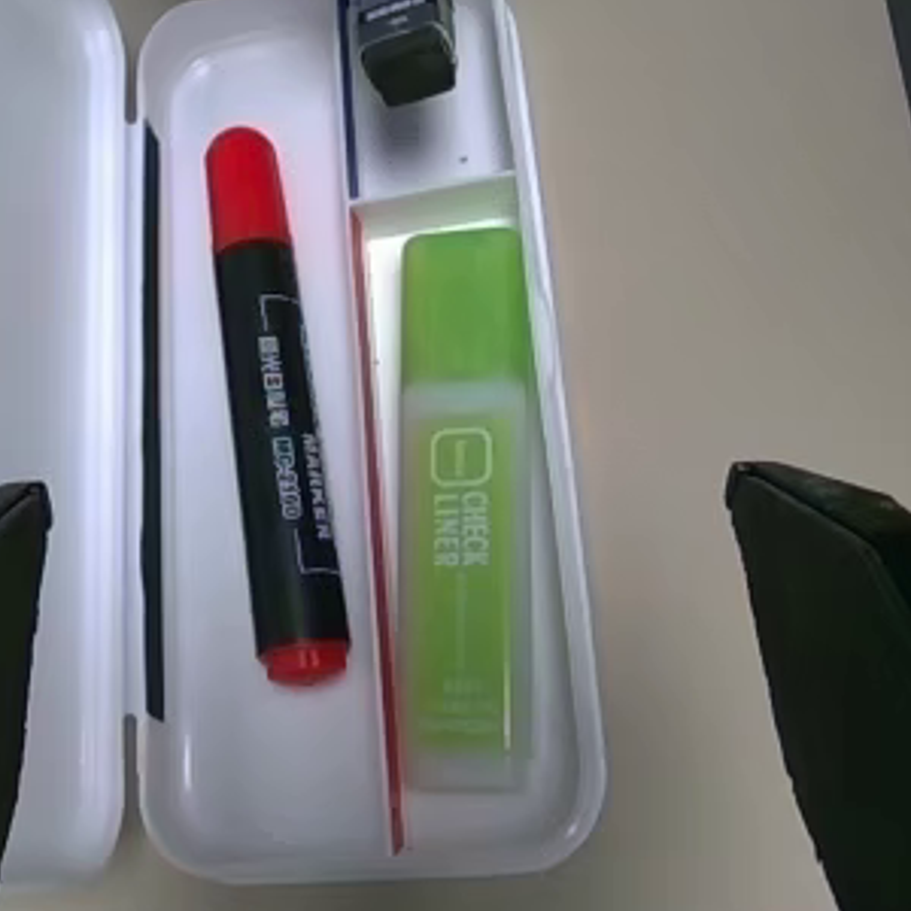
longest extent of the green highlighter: 4.3 in
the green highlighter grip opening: 0.9 in
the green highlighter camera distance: 9.3 in
